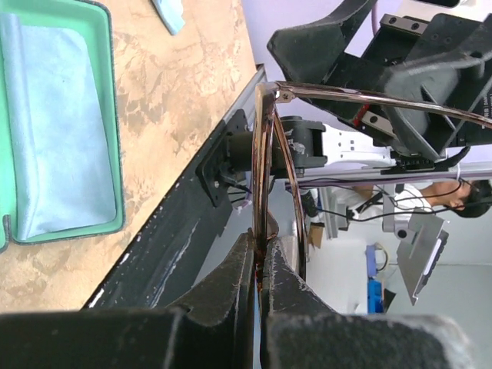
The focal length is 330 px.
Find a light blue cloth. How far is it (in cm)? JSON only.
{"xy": [61, 161], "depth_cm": 22.5}
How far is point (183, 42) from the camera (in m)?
0.43
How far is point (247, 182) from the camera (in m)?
0.56
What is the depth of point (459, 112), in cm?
20.5
